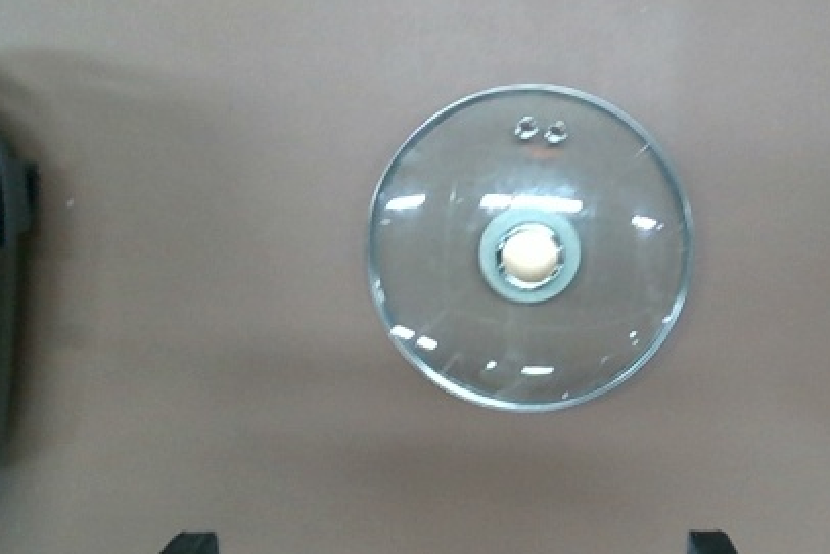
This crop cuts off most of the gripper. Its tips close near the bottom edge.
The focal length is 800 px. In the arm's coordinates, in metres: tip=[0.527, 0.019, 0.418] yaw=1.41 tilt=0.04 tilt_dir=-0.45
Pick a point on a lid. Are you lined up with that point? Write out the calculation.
Lid: pixel (528, 252)
Going straight down, the gripper lands at: (497, 270)
Error right in the image: about 0.021 m
Error up in the image: about 0.014 m
Image right, in the arm's axes = (cos(yaw), sin(yaw)) = (cos(1.41), sin(1.41)) = (0.160, 0.987)
Image up, in the arm's axes = (-sin(yaw), cos(yaw)) = (-0.987, 0.160)
Move = error right * image right + error up * image up = 0.021 * (0.160, 0.987) + 0.014 * (-0.987, 0.160) = (-0.010, 0.023) m
Goal = tip + move = (0.527, 0.019) + (-0.010, 0.023) = (0.517, 0.042) m
Distance to move = sqrt((-0.010)^2 + 0.023^2) = 0.025 m
Lined up (within 0.02 m)? 0.025 >= 0.02, so no
